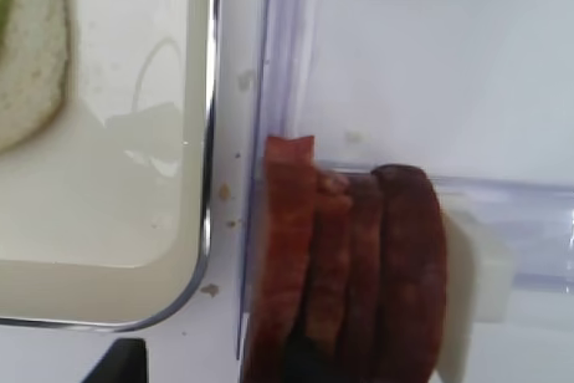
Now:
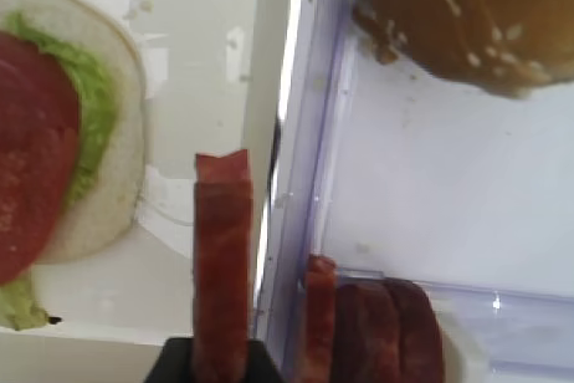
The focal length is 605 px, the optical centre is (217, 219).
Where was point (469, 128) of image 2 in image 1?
out of view
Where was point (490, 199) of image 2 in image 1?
[514, 62]
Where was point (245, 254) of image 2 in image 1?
moved
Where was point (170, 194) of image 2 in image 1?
[106, 75]
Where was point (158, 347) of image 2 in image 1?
[111, 269]
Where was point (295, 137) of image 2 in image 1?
out of view
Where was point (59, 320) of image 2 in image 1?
out of view
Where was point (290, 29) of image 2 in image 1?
out of view
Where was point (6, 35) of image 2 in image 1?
out of view
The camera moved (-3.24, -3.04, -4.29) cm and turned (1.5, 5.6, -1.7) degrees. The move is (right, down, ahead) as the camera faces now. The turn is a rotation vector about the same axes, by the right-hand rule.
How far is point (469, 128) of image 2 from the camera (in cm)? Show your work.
In image 1: out of view, so can't triangulate
Depth: about 21.7 cm
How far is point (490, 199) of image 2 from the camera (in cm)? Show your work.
In image 1: (514, 62)
Lens distortion: small
Corrected for the turn = (514, 62) rotated by (-1.5, -5.6, 1.7) degrees = (446, 93)
Shift in y = 93 - 199 = -106 px
Pixels from centre = 93 - 219 = -126 px
Depth = (focal length * move down - pixels from centre * move ahead) / shift = (605 * (-3.04) - (-126) * (-4.29)) / (-106) = (-1839.2 - 540.54) / (-106) = -2379.74 / (-106) = 22.5 cm
